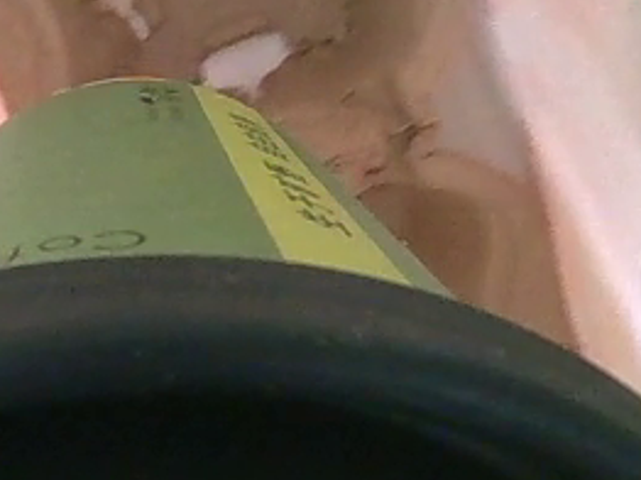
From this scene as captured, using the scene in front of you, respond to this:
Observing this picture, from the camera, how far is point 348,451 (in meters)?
0.058

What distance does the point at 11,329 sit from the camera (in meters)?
0.050

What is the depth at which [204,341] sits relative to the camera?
0.051 metres

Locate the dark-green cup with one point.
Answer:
(150,224)

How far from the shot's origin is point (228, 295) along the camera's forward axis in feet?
0.175

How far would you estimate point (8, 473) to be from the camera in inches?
2.02

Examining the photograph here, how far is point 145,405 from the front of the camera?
56mm

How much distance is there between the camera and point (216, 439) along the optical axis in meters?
0.055

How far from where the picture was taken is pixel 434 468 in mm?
61
